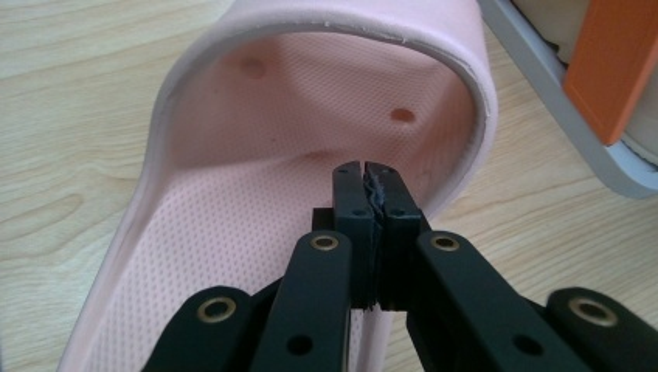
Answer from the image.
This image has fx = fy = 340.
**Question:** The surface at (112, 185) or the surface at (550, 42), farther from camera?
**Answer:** The surface at (550, 42).

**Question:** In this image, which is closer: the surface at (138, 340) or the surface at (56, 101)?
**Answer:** The surface at (138, 340).

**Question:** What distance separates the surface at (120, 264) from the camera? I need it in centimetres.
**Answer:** 10.0 cm.

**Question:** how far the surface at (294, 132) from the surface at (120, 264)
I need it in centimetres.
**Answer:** 7.5 cm.

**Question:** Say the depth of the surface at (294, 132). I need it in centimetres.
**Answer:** 13.6 cm.

